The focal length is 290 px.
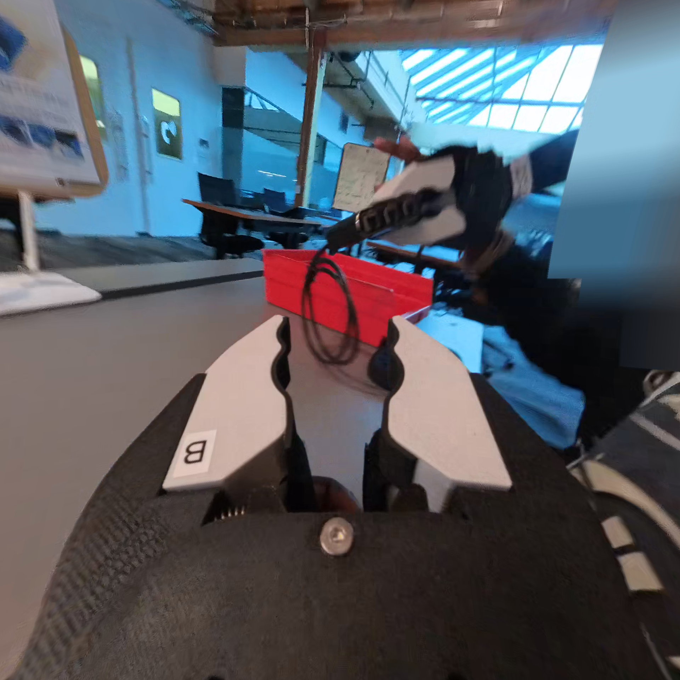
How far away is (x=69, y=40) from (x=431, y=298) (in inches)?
27.20

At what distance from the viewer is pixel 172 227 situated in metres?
4.85

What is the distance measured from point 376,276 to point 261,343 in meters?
0.57

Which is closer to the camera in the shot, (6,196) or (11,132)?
(11,132)

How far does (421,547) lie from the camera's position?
0.157 feet

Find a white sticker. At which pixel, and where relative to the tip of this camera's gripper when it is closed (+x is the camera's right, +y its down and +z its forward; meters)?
[194,452], offset (-0.034, 0.036, -0.076)

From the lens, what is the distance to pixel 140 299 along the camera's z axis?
1.600ft

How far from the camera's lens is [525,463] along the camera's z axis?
6.5 centimetres

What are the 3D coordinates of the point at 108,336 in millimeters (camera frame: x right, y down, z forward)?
(-296, -5, 364)

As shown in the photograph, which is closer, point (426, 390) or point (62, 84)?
point (426, 390)

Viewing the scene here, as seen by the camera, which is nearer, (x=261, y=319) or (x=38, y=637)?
(x=38, y=637)

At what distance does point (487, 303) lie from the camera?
396 mm

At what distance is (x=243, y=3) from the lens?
4.02 m

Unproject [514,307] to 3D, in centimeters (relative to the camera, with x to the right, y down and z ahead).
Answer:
(22.8, -4.2, 37.4)

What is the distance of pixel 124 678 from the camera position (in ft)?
0.12

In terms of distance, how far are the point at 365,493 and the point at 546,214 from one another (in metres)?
2.75

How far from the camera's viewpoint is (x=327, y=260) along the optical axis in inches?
16.67

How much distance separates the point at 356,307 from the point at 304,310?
0.11 meters

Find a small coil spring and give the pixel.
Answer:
(232, 510)
